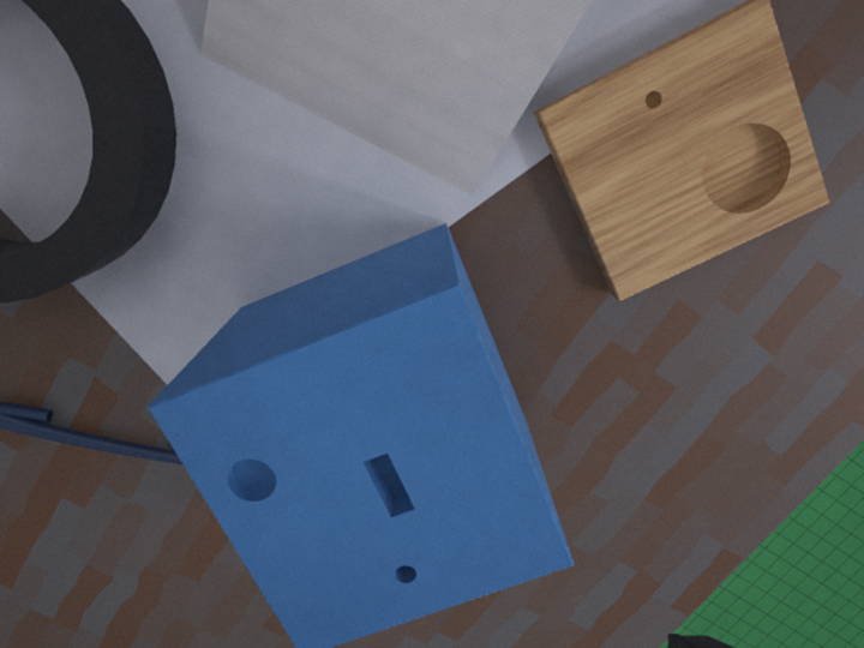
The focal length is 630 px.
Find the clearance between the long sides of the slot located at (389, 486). approx. 0.6cm
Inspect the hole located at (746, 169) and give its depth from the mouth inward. approx. 0.6cm
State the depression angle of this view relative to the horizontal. approx. 71 degrees
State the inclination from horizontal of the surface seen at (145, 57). approx. 90 degrees
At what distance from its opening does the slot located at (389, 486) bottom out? approx. 0.8cm
